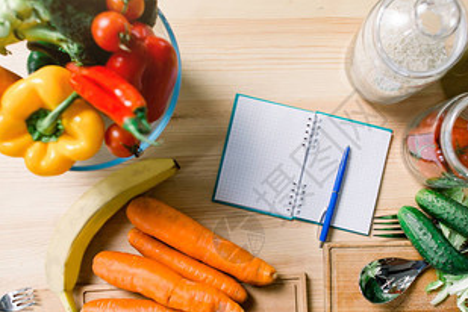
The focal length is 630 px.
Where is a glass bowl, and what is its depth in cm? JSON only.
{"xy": [156, 126], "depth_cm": 60.9}
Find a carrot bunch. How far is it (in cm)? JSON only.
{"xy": [177, 280], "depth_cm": 66.5}
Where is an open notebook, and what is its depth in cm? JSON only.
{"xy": [300, 164], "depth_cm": 68.9}
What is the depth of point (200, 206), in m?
0.688
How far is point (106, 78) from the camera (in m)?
0.517
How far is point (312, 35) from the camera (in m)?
0.690
